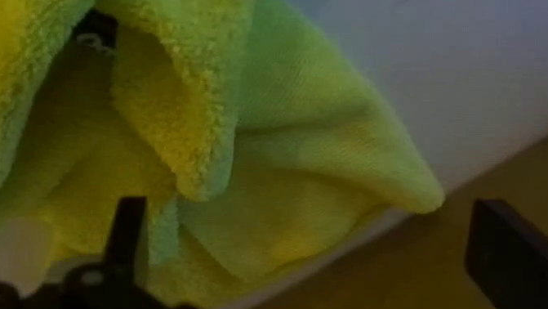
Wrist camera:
Find the depth of the yellow cloth @ (178, 0). -> Approx. 17.8 centimetres.
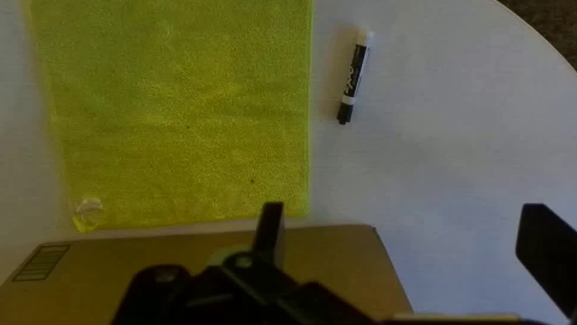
Find the depth of the surface at (519, 31). -> Approx. 52.5 centimetres.
